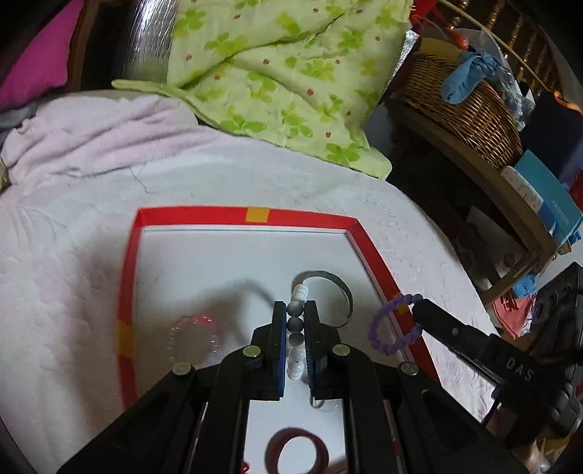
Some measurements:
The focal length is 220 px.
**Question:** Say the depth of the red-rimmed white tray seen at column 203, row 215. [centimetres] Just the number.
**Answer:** 21.0

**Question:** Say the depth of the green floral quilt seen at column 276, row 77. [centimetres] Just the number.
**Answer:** 49.7

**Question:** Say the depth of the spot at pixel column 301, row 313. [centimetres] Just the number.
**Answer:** 12.7

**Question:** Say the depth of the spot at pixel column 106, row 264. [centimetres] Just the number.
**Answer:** 15.7

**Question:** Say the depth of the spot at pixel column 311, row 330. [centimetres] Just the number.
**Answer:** 9.5

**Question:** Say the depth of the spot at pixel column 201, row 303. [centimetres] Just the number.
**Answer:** 17.0

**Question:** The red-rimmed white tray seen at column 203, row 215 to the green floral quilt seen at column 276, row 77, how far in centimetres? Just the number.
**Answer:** 54.3

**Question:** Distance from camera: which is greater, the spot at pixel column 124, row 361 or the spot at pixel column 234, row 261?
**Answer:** spot at pixel column 234, row 261

